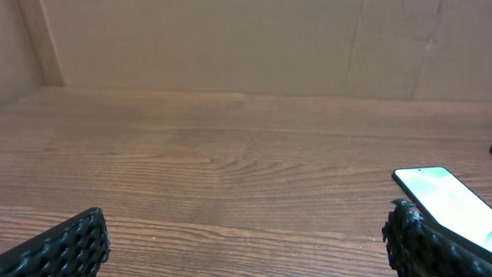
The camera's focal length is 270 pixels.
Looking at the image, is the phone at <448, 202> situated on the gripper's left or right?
right

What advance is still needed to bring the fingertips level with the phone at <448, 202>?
roughly 17.6 centimetres

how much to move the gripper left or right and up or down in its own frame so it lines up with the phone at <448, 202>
24.7 centimetres right; 14.8 centimetres down

